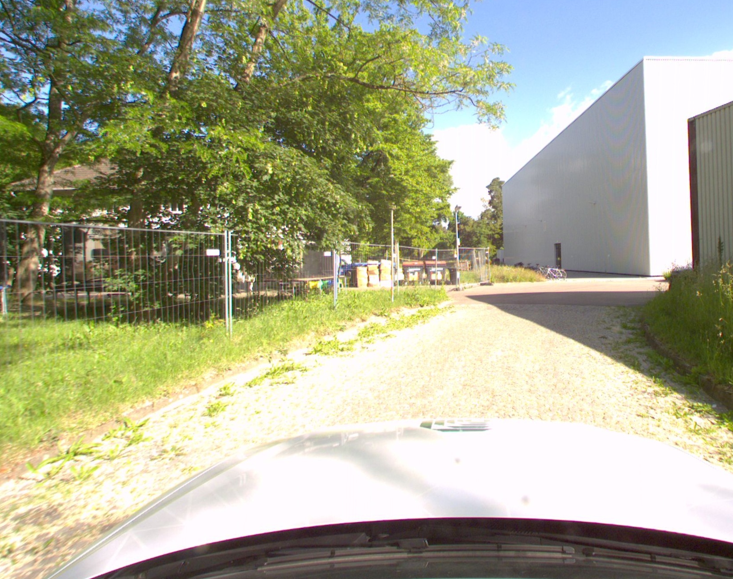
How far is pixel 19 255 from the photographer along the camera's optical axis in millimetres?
18287

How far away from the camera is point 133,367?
19.5ft

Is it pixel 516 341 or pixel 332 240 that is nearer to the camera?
pixel 516 341

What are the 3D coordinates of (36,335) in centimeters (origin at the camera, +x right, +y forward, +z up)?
(-590, 941, -79)

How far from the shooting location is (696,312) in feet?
19.7

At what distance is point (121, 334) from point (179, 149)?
3455mm

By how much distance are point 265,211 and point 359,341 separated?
2.94 meters

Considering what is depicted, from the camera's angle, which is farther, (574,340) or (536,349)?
(574,340)

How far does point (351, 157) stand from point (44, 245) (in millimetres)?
12542

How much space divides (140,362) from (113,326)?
4.85 m

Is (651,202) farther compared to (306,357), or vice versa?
(651,202)

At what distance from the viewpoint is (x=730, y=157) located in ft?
32.6

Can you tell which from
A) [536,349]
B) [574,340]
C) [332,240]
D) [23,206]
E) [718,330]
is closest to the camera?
[718,330]

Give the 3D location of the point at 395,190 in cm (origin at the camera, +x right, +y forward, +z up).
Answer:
(206, 2849, 652)

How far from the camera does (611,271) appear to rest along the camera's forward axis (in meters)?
31.1

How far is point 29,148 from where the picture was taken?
683 inches

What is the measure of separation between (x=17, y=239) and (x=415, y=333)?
50.9 feet

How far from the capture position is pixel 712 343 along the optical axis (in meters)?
5.19

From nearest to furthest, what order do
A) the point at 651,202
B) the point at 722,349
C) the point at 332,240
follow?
the point at 722,349
the point at 332,240
the point at 651,202

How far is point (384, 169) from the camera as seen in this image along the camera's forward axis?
23.8 meters

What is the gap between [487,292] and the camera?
1845 centimetres

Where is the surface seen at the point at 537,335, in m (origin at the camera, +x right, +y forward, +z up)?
(3.34, 7.99, -0.89)

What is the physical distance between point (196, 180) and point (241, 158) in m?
1.48
